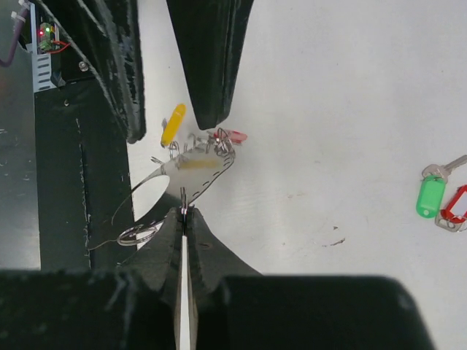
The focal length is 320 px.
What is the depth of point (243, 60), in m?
0.40
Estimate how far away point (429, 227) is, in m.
0.34
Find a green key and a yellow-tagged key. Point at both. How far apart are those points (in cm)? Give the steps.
Green key: pixel (433, 184), depth ≈ 34.4 cm
Yellow-tagged key: pixel (177, 116), depth ≈ 37.1 cm
Difference across the image ≈ 29.4 cm
Depth difference = 37.1 - 34.4 = 2.7 cm
Total distance = √(difference across the image² + depth difference²) = √(29.4² + 2.7²) = 29.5 cm
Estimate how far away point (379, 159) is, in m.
0.36
